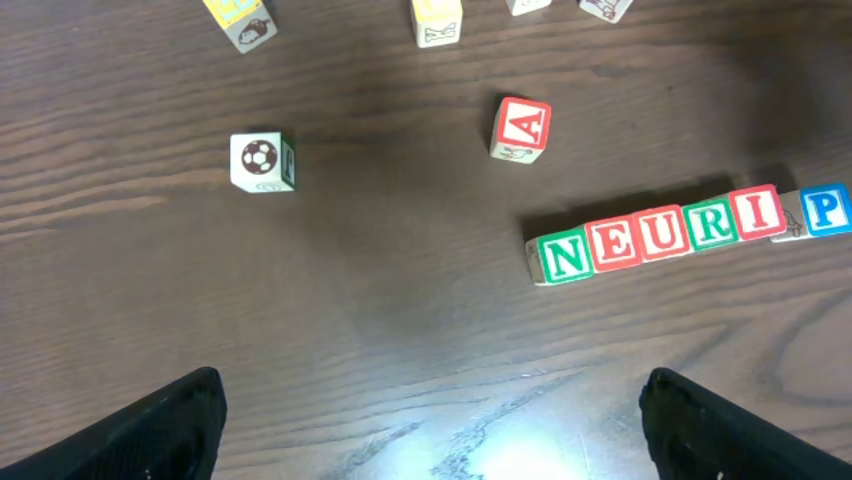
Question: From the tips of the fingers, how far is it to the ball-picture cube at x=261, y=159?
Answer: 20.3 centimetres.

